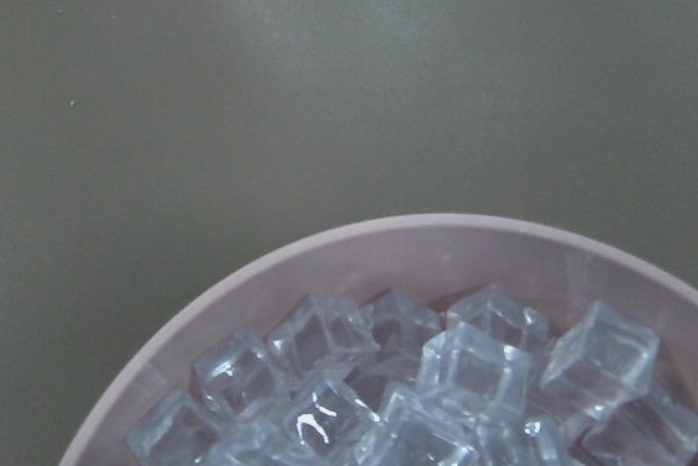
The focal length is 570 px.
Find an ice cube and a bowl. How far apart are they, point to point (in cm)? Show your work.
Ice cube: at (471, 376), depth ≈ 17.0 cm
Bowl: at (435, 258), depth ≈ 17.0 cm
Gap across the image ≈ 3.6 cm
Depth gap = 17.0 - 17.0 = 0.0 cm
Total distance = sqrt(gap across the image^2 + depth gap^2) = sqrt(3.6^2 + 0.0^2) = 3.6 cm
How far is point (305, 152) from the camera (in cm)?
27.6
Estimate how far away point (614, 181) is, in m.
0.267
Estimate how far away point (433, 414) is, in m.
0.165
